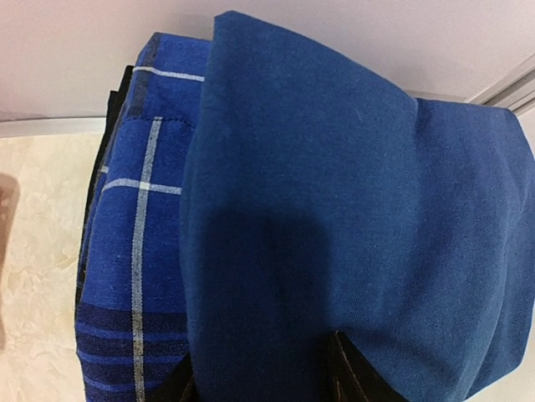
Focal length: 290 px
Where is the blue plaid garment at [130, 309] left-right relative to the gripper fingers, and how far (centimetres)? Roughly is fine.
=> left 5 centimetres
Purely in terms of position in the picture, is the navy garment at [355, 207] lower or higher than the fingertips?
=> higher
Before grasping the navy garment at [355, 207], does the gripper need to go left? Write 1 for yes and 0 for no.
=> 0
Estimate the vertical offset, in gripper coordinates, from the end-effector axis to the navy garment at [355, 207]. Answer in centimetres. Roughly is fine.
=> up 4 centimetres
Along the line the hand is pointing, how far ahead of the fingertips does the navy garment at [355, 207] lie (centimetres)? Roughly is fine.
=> 3 centimetres
